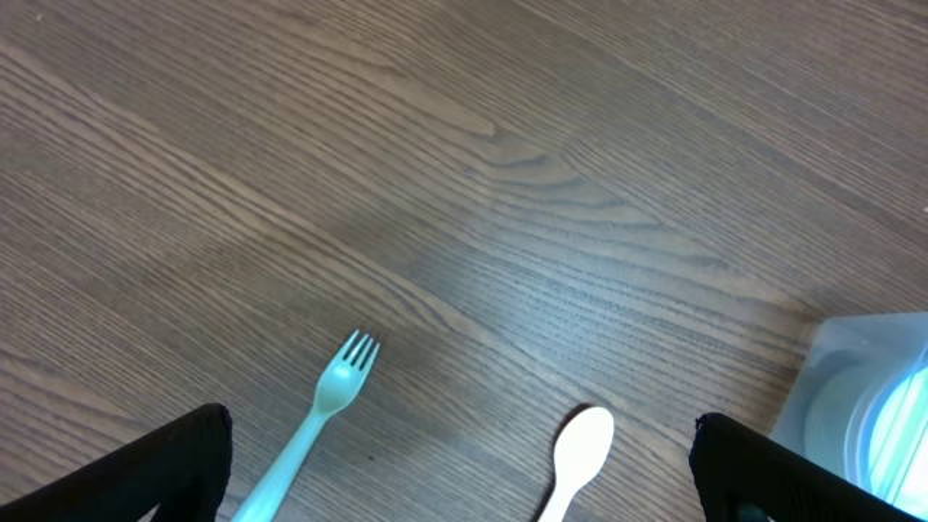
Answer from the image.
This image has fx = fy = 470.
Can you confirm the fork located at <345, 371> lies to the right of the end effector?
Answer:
no
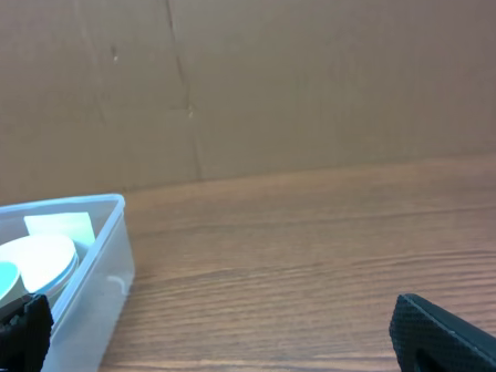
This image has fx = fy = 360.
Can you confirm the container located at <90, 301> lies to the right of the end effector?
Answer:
no
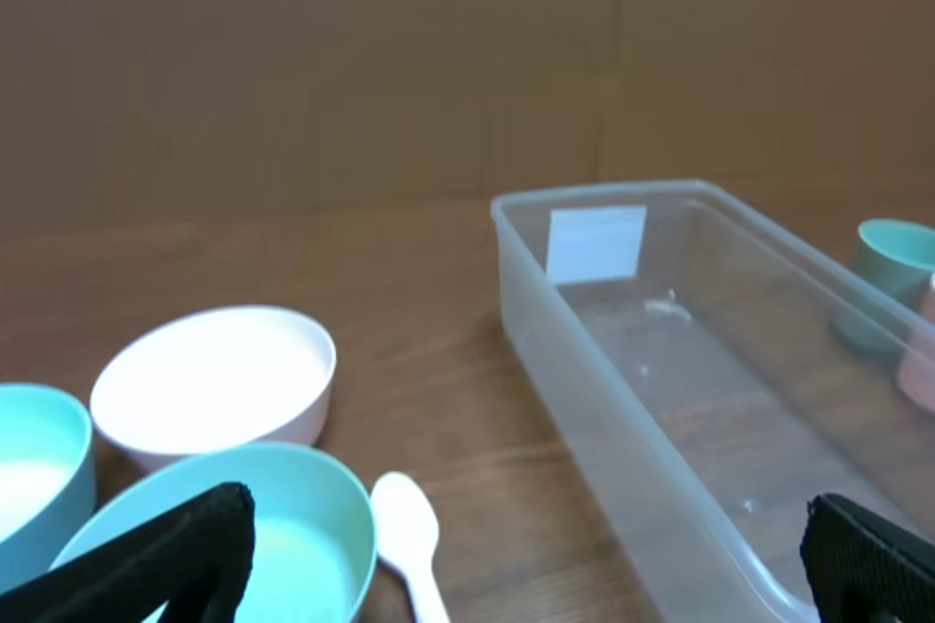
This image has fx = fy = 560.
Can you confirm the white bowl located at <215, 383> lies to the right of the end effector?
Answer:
no
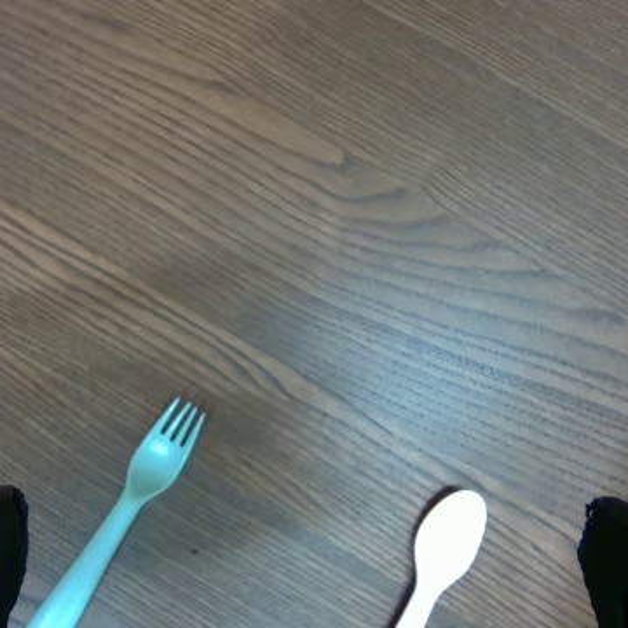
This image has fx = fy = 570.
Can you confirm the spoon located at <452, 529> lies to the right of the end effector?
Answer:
yes
